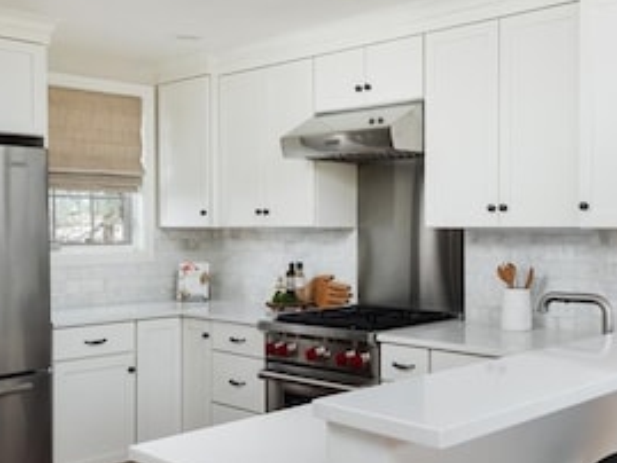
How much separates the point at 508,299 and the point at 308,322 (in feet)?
3.32

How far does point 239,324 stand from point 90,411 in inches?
35.9

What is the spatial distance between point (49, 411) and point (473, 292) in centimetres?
219

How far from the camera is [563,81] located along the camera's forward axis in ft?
10.4

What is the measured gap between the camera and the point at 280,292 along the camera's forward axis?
4685 mm

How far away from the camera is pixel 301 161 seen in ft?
14.3

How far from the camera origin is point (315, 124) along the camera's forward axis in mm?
4186

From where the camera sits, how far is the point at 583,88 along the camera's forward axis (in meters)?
2.99

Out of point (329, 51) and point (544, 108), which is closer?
point (544, 108)

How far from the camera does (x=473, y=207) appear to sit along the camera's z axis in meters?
3.50

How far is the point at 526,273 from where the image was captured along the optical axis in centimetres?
365

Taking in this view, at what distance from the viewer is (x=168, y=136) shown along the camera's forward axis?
525 centimetres

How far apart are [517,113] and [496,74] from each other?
21 cm

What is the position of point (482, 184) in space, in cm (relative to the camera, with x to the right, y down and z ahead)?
(79, -21, 347)

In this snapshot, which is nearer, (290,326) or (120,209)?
(290,326)

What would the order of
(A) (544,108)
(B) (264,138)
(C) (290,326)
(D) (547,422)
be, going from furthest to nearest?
(B) (264,138)
(C) (290,326)
(A) (544,108)
(D) (547,422)

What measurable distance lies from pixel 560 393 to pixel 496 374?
182mm

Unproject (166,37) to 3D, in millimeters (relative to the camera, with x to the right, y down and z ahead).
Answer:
(-763, -1060, 4482)

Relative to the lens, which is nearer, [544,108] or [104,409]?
[544,108]

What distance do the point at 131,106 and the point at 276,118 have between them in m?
1.20

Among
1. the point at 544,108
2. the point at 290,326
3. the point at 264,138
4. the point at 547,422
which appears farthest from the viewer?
the point at 264,138

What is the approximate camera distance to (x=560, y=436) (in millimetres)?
1642

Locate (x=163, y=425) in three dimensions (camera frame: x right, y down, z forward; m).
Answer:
(-0.82, 1.12, 4.57)
